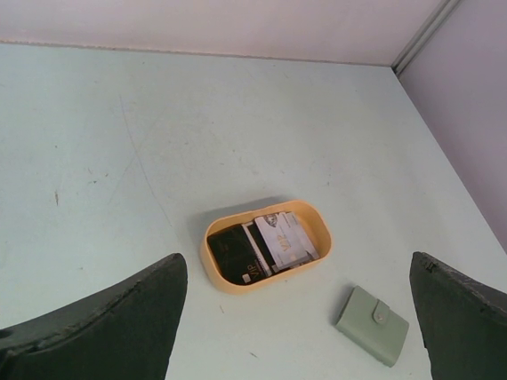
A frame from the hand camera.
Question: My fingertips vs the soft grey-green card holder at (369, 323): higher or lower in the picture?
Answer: higher

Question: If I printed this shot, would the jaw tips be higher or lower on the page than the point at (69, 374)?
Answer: higher

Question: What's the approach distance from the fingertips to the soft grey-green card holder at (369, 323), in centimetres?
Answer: approx. 15.2 centimetres

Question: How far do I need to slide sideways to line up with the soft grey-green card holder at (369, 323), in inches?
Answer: right 4.0 inches

